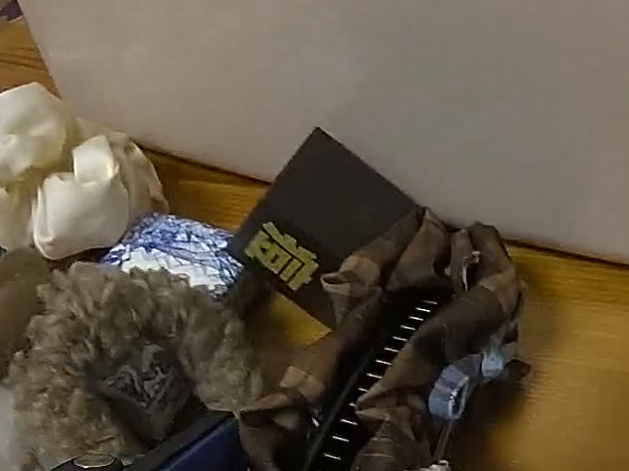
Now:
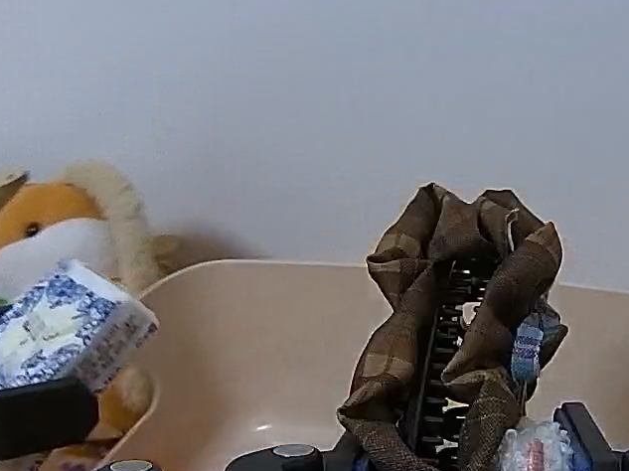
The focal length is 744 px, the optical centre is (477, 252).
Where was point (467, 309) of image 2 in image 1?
moved
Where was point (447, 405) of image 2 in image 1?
moved
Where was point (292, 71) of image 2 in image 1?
out of view
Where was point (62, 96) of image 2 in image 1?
out of view
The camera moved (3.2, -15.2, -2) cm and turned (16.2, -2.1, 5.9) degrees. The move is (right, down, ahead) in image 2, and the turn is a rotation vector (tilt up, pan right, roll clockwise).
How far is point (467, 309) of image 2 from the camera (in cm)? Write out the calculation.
Match in image 1: it moved, so can't triangulate
Depth by eye ≈ 14.2 cm
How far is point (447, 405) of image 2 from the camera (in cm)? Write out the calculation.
Match in image 1: it moved, so can't triangulate
Depth by eye ≈ 12.6 cm
